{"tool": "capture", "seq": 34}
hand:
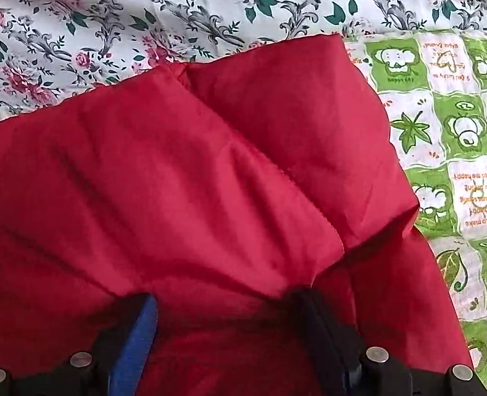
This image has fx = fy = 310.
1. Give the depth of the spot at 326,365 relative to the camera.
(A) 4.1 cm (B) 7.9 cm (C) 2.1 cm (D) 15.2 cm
B
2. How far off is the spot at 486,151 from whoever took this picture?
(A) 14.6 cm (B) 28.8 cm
A
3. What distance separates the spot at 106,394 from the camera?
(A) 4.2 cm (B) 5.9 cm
B
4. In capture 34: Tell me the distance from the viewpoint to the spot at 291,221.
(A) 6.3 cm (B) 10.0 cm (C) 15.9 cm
B
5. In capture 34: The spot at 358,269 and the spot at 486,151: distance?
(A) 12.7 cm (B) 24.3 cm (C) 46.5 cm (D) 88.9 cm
A
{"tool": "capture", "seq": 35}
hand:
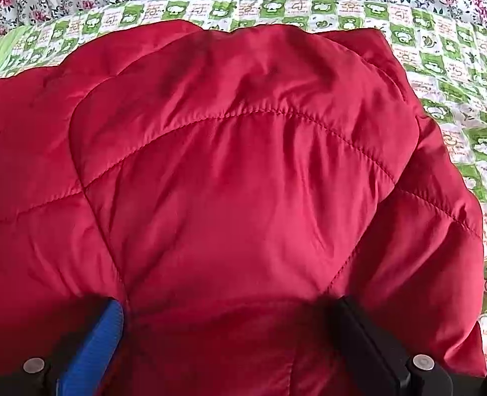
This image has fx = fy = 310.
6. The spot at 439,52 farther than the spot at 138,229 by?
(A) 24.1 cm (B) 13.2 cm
A
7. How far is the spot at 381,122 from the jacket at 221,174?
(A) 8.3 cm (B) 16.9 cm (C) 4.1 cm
A
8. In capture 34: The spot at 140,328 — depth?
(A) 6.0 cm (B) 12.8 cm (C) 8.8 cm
C
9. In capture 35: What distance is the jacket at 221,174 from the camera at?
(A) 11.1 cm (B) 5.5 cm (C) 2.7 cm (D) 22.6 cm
A
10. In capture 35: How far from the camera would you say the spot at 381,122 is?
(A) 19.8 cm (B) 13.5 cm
B
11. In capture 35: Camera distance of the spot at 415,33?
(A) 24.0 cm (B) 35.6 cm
B
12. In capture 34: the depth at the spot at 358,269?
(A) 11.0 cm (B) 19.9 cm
A
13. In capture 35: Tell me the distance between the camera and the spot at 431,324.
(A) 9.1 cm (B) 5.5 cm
A
